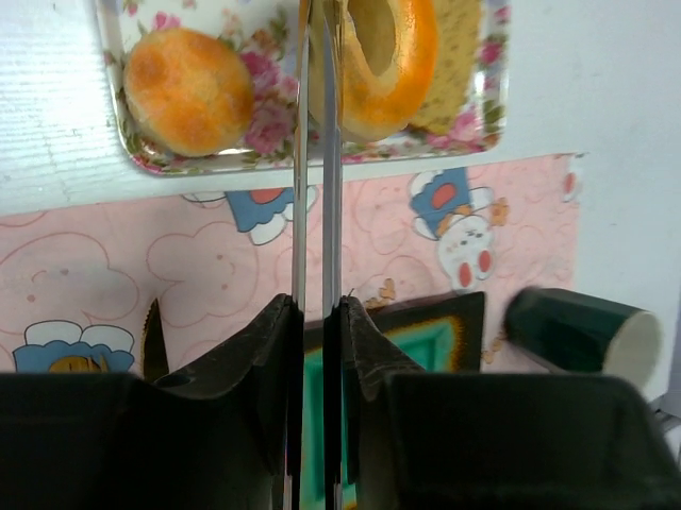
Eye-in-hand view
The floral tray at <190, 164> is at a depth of 25 cm.
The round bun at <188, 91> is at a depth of 21 cm.
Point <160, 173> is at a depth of 24 cm.
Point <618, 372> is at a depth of 34 cm.
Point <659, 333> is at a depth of 36 cm.
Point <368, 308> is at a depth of 34 cm.
